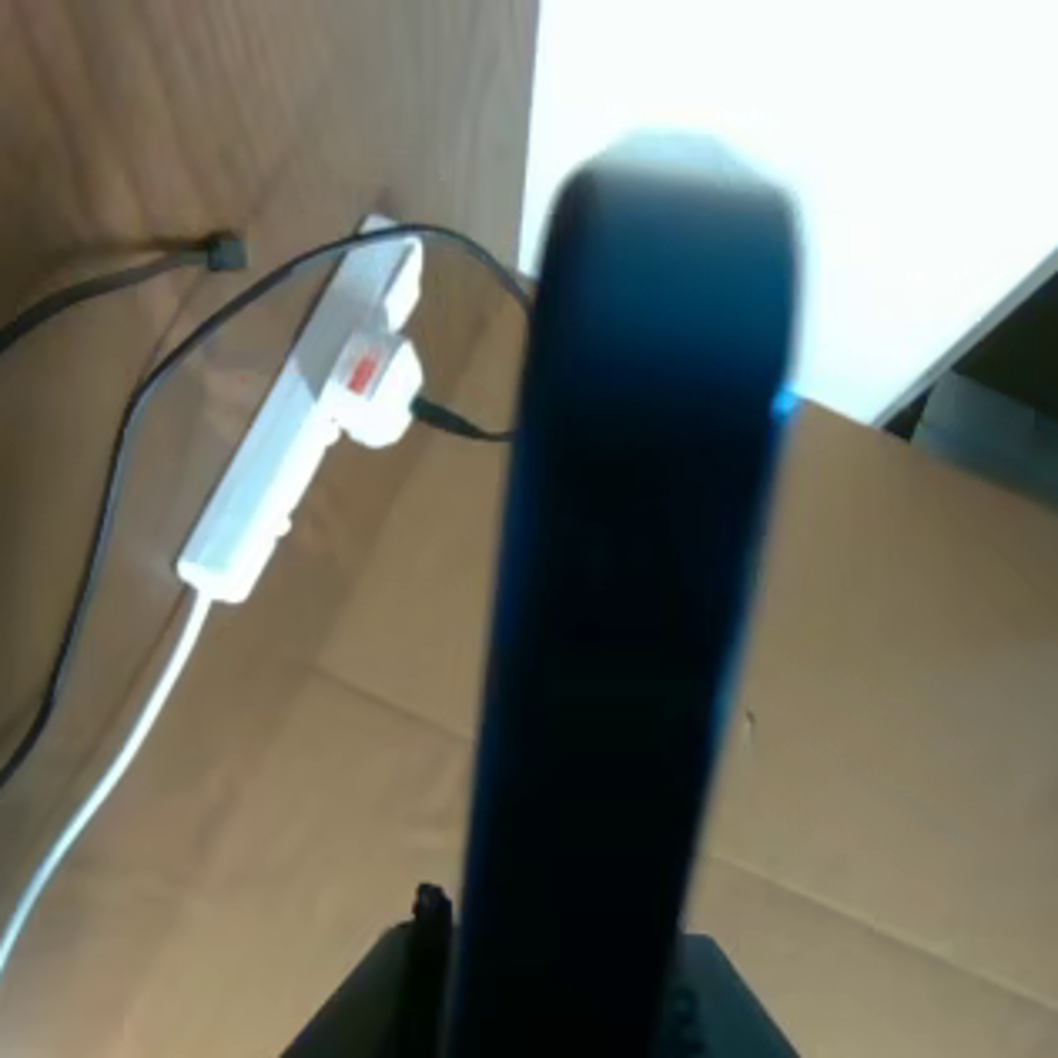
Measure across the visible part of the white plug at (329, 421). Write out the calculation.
True size ≈ 20.0 cm
Endpoints: (233, 599), (422, 253)
Size in the image = sqrt((422 - 233)^2 + (599 - 253)^2) = 394 px
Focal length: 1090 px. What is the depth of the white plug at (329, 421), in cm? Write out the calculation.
Distance = focal length * true size / size in the image = 1090 * 20.0 / 394 = 55.3 cm
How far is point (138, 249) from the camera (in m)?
0.353
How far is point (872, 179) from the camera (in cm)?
67.3
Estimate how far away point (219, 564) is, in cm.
51.1
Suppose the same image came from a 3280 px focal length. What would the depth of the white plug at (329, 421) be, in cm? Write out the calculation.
Distance = focal length * true size / size in the image = 3280 * 20.0 / 394 = 166.5 cm
